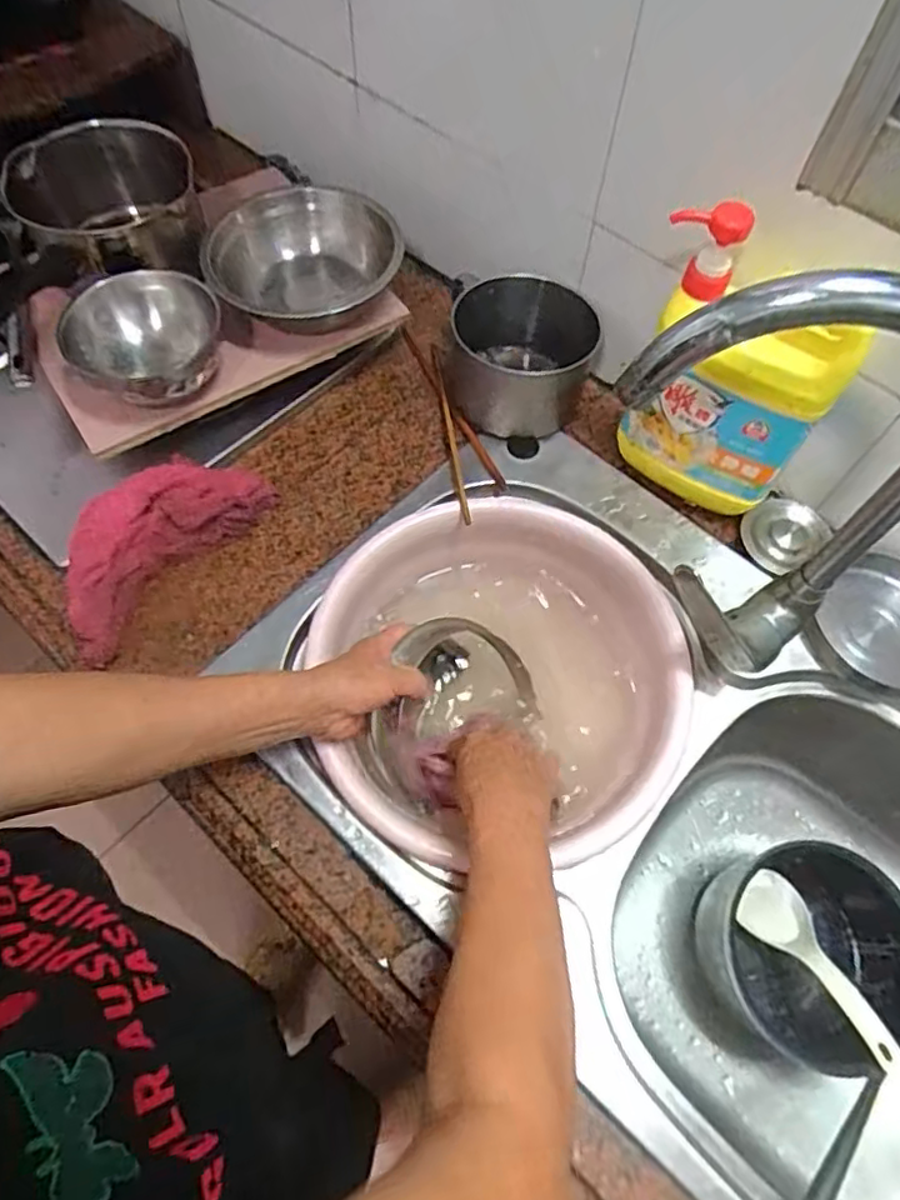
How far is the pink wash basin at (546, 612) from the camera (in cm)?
63.4
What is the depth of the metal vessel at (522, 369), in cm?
69.7
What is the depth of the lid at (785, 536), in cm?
66.6
